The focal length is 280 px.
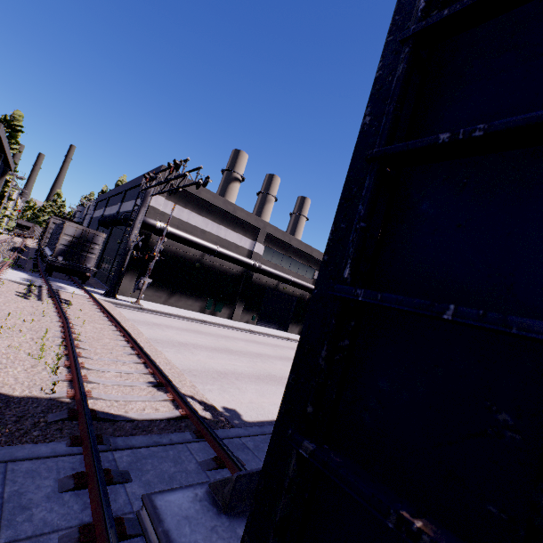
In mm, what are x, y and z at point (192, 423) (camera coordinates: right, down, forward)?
(-1705, 3268, 6114)

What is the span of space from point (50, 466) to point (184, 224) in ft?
74.2

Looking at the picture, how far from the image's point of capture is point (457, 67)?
112 centimetres

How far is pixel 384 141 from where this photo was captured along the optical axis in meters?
1.03

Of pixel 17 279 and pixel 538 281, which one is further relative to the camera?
pixel 17 279

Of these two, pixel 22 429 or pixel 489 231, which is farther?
pixel 22 429

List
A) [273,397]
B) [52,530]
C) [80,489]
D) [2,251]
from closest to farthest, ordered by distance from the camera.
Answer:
[52,530] → [80,489] → [273,397] → [2,251]

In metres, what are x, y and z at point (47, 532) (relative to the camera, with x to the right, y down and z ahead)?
(-2.30, 2.68, 2.91)

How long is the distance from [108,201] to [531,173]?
1752 inches

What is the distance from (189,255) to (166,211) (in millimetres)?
4234

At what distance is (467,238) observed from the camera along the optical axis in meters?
0.91

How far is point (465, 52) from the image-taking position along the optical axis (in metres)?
1.11

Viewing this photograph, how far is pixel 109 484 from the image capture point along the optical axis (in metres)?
3.74

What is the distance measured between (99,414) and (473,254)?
21.0ft

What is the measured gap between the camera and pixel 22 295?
13151 millimetres

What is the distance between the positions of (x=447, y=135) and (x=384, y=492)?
1.01 m

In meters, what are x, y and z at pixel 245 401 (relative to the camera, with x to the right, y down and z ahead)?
(-0.83, 4.07, 8.87)

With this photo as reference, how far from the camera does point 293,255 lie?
33.8 metres

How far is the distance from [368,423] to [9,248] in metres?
43.1

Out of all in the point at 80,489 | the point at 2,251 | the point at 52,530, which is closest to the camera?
the point at 52,530

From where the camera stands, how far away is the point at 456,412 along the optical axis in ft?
2.64

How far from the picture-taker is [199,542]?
5.38ft

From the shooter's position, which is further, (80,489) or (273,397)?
(273,397)
